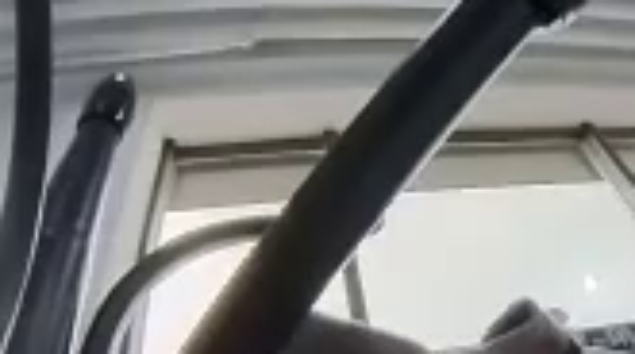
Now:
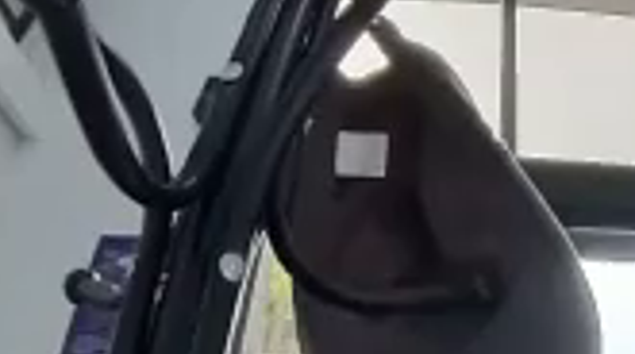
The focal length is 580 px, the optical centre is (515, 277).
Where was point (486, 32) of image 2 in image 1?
hidden
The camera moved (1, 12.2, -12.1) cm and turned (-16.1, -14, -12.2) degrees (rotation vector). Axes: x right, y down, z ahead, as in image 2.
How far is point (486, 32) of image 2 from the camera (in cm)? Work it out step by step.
Same point in image 1: hidden, so can't triangulate
Estimated depth ≈ 281.1 cm
